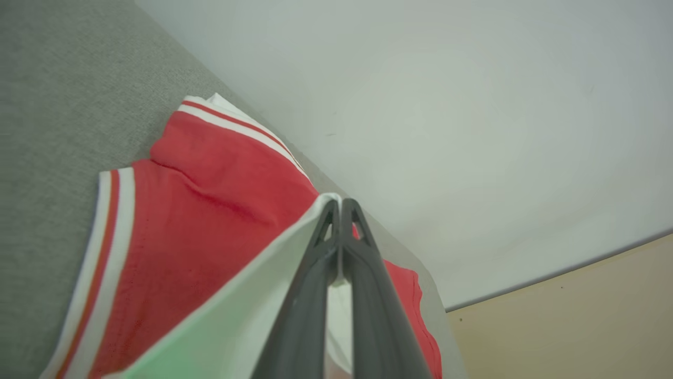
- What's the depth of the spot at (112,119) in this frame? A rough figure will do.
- 16 centimetres
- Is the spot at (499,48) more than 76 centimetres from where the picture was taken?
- No
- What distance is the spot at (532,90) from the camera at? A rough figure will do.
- 48 centimetres
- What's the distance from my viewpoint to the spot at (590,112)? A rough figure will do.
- 53 centimetres
